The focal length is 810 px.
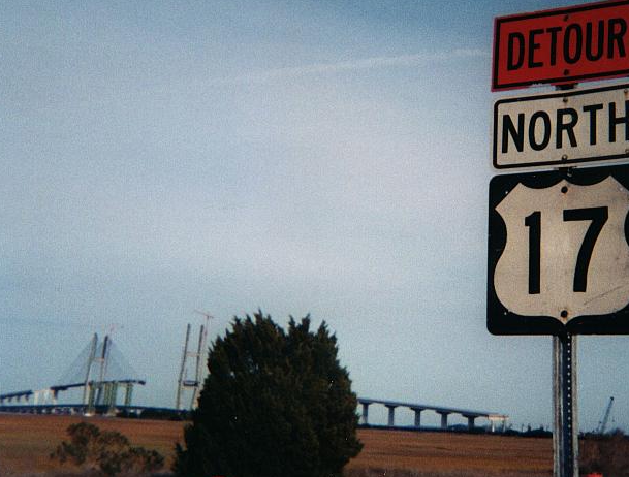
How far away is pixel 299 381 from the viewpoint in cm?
1753

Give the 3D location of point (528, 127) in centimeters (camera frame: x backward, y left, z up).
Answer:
(-332, -87, 45)

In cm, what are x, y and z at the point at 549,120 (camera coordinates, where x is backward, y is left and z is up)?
(-327, -95, 48)

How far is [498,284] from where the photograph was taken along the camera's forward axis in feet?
10.3

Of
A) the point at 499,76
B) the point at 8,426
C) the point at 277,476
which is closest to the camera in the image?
the point at 499,76

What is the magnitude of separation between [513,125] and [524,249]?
0.57 metres

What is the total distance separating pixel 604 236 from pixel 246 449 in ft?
48.4

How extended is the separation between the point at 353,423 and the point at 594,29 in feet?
50.1

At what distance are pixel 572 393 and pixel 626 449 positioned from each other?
40499 millimetres

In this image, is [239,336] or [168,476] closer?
[239,336]

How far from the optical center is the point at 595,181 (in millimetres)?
3075

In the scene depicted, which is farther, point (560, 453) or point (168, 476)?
point (168, 476)

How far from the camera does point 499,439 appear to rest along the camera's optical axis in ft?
197

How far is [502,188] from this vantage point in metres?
3.27

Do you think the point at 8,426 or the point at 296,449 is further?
the point at 8,426

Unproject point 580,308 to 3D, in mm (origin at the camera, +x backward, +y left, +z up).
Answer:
(-2950, -969, -253)

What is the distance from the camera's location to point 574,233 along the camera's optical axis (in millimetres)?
3024

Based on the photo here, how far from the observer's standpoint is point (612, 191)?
3.03 metres

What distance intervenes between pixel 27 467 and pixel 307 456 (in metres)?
11.5

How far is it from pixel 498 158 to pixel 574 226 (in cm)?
48

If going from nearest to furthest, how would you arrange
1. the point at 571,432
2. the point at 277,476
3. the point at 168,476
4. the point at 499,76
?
the point at 571,432
the point at 499,76
the point at 277,476
the point at 168,476

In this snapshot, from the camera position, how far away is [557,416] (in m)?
2.96

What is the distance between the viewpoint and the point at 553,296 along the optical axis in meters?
2.99
